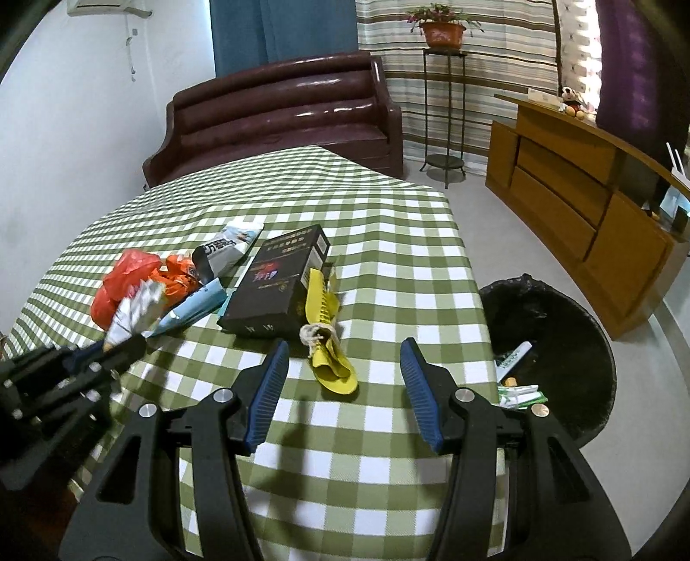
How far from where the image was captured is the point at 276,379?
94 mm

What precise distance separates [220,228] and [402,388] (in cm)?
26.6

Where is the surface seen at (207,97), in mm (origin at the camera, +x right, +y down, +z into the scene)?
(-1163, -1522, 1618)

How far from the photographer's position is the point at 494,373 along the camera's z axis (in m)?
0.134

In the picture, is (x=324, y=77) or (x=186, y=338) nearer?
(x=186, y=338)

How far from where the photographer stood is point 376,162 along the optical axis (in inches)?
63.45

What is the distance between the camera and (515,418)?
6.4cm

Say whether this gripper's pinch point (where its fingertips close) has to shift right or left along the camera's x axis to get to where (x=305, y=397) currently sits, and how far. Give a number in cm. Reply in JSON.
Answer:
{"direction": "left", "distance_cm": 2.4}

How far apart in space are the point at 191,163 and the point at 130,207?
1487 millimetres

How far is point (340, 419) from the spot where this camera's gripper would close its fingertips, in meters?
0.038

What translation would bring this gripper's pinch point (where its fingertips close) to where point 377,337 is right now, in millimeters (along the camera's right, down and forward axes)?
(19, 0, 33)

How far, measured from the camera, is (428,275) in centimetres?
19.9

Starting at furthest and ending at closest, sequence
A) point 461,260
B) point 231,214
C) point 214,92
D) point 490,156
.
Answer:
point 214,92
point 490,156
point 231,214
point 461,260

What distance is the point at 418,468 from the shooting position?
101 millimetres

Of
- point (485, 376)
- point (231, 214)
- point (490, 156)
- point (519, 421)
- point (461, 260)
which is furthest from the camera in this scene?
point (490, 156)

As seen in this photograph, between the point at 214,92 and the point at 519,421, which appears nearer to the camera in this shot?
the point at 519,421

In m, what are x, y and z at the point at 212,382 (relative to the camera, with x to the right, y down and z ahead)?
(-0.087, 0.068, 0.149)

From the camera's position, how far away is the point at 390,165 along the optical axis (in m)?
1.627

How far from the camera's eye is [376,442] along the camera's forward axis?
11.5 cm

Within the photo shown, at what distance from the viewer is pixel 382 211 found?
26.7 cm

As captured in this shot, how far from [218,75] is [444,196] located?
2.512m

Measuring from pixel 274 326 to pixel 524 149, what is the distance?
1524 millimetres

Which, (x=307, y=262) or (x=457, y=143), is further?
(x=457, y=143)

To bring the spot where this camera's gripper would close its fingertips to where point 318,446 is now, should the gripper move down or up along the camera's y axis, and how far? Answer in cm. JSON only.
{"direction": "down", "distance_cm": 4.9}

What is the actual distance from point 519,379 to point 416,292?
25.3 cm

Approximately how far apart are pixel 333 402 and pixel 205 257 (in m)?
0.147

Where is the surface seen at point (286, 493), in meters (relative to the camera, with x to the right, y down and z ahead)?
(-0.029, 0.106, 0.096)
